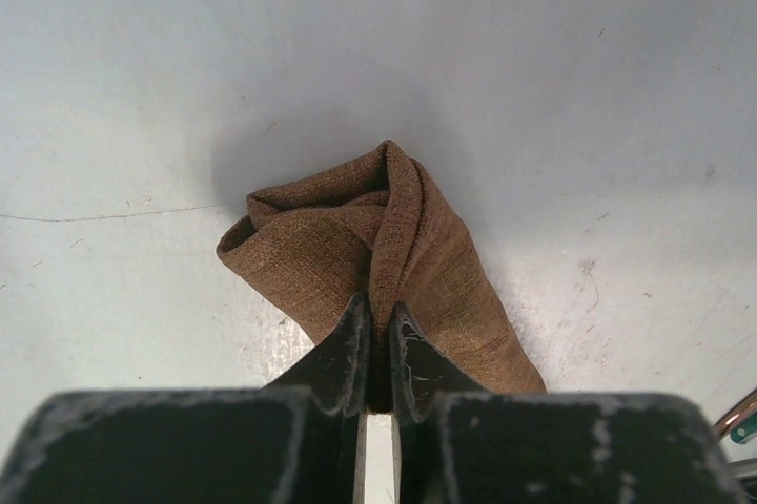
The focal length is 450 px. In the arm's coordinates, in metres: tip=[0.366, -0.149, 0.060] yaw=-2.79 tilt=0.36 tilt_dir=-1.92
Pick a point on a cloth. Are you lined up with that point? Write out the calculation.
Cloth: at (347, 231)
Where the gripper would land: (356, 233)
Offset right in the picture ≈ -0.008 m
Offset up in the picture ≈ 0.023 m
Picture right, in the arm's axes = (cos(yaw), sin(yaw)) = (cos(-2.79), sin(-2.79)) = (-0.939, -0.344)
Picture up, in the arm's axes = (-sin(yaw), cos(yaw)) = (0.344, -0.939)
Move = offset right × picture right + offset up × picture up = -0.008 × (-0.939, -0.344) + 0.023 × (0.344, -0.939) = (0.015, -0.019) m
Target = tip + move = (0.366, -0.149) + (0.015, -0.019) = (0.381, -0.168) m
Length of the move = √(0.015² + (-0.019)²) = 0.024 m
Lined up (within 0.02 m)? 0.024 ≥ 0.02, so no
